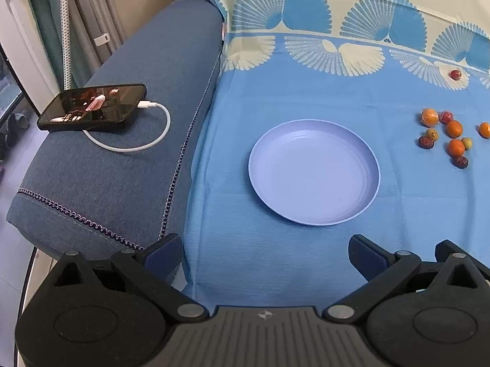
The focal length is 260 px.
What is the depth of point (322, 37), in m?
0.62
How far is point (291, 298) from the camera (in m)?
0.29
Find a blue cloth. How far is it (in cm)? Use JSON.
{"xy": [247, 255], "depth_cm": 32.1}
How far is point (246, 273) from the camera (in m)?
0.31
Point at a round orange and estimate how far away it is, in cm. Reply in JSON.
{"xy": [453, 128], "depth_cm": 42.0}
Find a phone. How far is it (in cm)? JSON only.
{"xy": [98, 108], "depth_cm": 25.4}
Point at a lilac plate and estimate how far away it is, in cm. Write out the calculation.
Location: (313, 172)
Edges: (248, 172), (379, 172)
Span in the image = 379 - 248 = 131 px
Real span ≈ 19.9 cm
Distance from the camera = focal length × real span / span in the image = 260 × 19.9 / 131 = 39.5 cm
